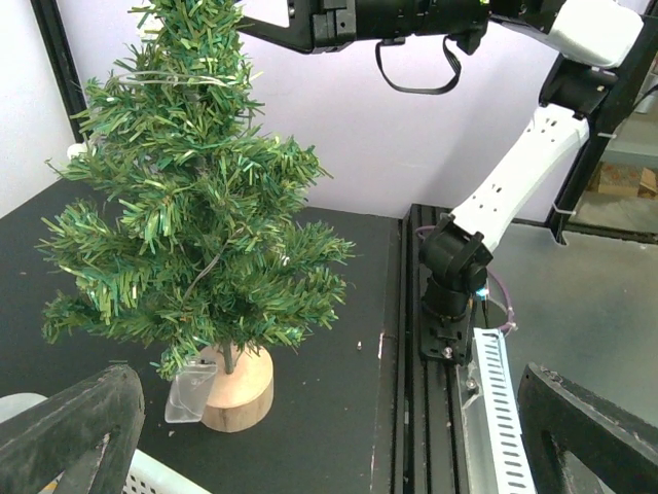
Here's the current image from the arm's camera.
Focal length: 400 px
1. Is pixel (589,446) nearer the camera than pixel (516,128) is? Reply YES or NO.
YES
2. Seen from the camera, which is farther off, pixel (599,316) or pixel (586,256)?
Pixel (586,256)
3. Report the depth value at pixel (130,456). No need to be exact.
About 0.09 meters
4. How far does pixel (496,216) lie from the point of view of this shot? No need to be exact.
About 0.51 meters
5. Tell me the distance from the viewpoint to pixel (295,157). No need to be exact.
About 0.27 meters
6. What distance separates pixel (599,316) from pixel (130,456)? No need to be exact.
About 0.73 meters
